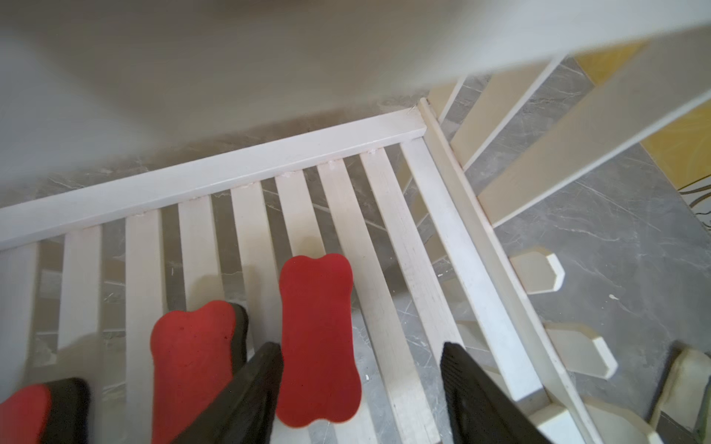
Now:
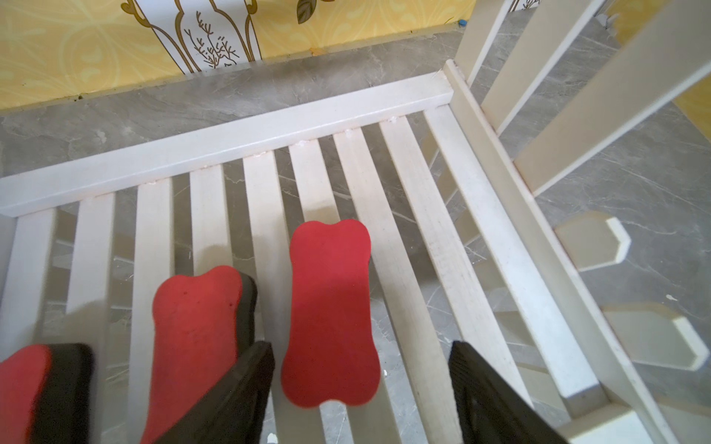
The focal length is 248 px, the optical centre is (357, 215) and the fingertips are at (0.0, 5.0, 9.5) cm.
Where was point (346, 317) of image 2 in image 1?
[332, 345]
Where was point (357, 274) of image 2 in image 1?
[341, 305]
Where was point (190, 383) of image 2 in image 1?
[190, 412]
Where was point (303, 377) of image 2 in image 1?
[294, 401]
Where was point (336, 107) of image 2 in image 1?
[319, 141]
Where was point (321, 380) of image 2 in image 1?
[310, 402]
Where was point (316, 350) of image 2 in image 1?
[305, 376]
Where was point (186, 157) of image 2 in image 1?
[175, 191]
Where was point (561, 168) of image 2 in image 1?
[517, 207]
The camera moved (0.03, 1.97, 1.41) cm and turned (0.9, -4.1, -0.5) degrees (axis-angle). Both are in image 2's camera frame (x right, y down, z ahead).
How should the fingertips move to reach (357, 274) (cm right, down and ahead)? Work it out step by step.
Same point in image 1: (341, 305)
Lens distortion: small
With the camera's turn undone = (341, 305) rotated by (-0.9, 4.1, 0.5) degrees = (358, 309)
Parallax in y = 309 - 274 = 35 px
Pixels from centre = 309 - 215 = 94 px
Depth = (focal length * move down - pixels from centre * move ahead) / parallax = (248 * 1.97 - 94 * 1.41) / 35 = (488.56 - 132.54) / 35 = 356.02 / 35 = 10.2 cm
Right of the camera = (x - centre x) * depth / focal length = (357 - 357) * 10.2 / 248 = 0.0 cm
Down from the camera = (y - centre y) * depth / focal length = (274 - 215) * 10.2 / 248 = 2.4 cm
From the fingertips = (right, down, depth) - fingertips = (0.0, 2.4, 10.2) - (0.0, 5.0, 9.5) = (0.0, -2.6, 0.7) cm
Between the fingers? no
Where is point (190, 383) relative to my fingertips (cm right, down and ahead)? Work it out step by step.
Same point in image 1: (190, 412)
Lens distortion: small, but non-square pixels can throw off triangulation
Depth: about 9.7 cm
Right of the camera: about -6.5 cm
Down from the camera: about 6.2 cm
From the fingertips = (right, down, depth) - fingertips = (-6.5, 6.2, 9.7) - (0.0, 5.0, 9.5) = (-6.5, 1.2, 0.2) cm
Between the fingers? no
